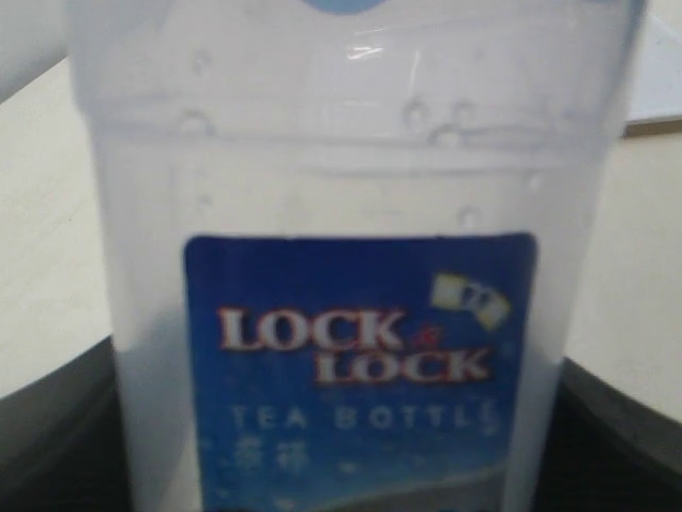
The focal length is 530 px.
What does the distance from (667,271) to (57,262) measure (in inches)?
10.82

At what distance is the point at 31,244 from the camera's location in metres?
0.278

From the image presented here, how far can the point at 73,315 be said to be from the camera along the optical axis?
234 millimetres

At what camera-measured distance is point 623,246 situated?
225mm

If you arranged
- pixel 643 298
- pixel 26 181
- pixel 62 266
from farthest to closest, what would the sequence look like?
pixel 26 181
pixel 62 266
pixel 643 298

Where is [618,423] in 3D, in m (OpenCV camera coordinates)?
(0.042, 0.025, 0.081)

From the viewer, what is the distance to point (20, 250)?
276 mm

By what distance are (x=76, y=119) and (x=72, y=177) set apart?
0.089 metres

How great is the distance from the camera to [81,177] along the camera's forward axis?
32.6 centimetres

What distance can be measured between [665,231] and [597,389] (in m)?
0.171

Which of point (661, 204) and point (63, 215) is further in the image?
point (63, 215)

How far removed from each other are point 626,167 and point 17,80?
496 mm

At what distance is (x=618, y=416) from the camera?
0.083 meters

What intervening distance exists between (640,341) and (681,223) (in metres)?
0.074

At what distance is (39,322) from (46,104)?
262 millimetres

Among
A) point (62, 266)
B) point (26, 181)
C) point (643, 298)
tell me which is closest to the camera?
point (643, 298)

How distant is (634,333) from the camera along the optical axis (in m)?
0.193

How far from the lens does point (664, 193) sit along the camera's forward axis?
0.248 metres

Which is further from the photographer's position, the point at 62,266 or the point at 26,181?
the point at 26,181

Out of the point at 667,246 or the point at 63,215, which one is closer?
the point at 667,246

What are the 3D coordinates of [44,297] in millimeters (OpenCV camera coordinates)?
(-136, 19, 245)

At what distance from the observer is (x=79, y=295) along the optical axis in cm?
24.3

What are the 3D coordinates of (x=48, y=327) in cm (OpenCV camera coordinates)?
(-12.6, 3.0, 23.0)
